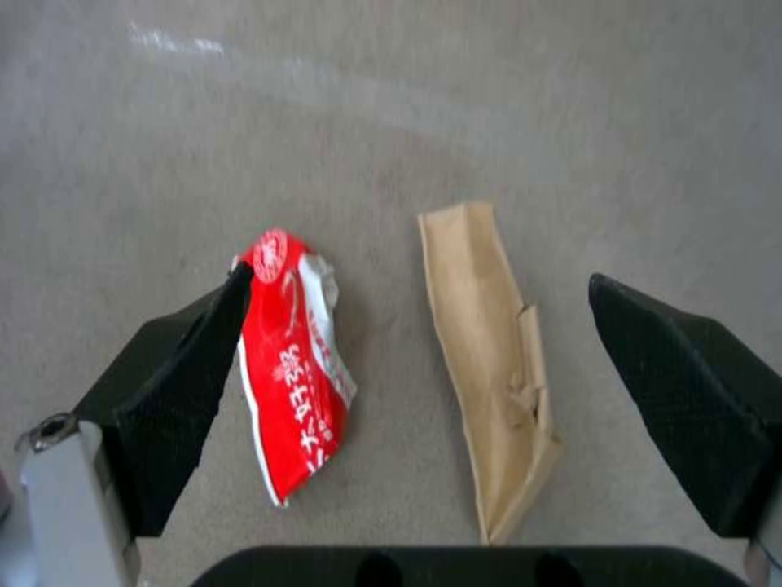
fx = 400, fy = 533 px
How wide is the tan paper bag where the fingers would close on it?
(A) 6.9 cm
(B) 10.7 cm
Answer: A
